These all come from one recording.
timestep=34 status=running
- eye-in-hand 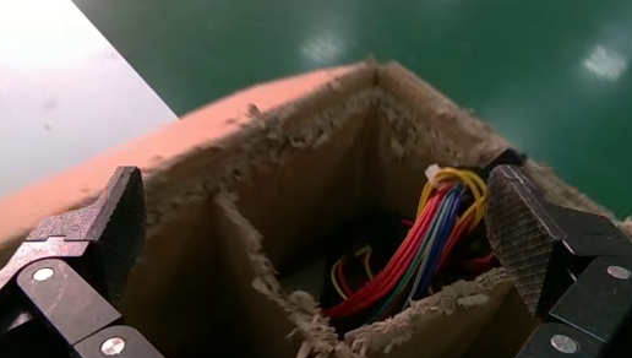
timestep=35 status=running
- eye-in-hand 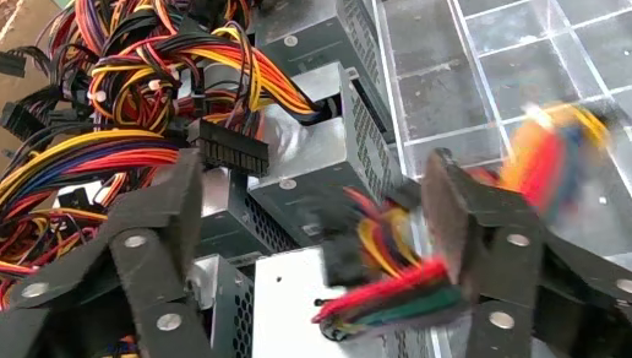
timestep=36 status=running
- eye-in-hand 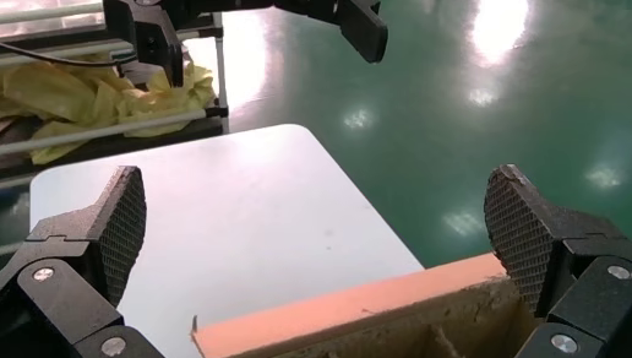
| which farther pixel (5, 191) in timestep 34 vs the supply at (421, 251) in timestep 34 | Pixel (5, 191) in timestep 34. |
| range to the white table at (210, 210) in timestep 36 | 95.5 centimetres. |
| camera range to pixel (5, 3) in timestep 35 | 57.7 centimetres. |
